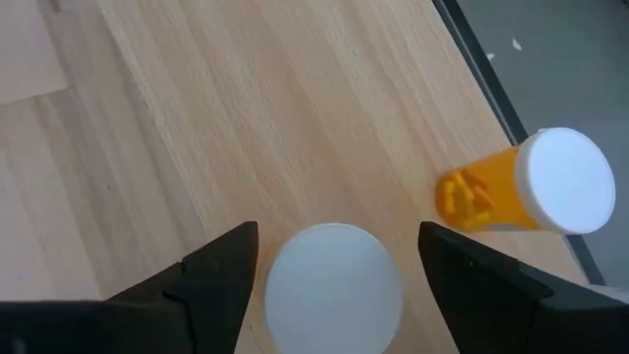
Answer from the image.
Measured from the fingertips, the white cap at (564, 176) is 3.7 inches away.
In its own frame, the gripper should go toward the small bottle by 3.0 inches to the right and 0.4 inches up.
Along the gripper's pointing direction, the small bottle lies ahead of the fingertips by 0.7 inches.
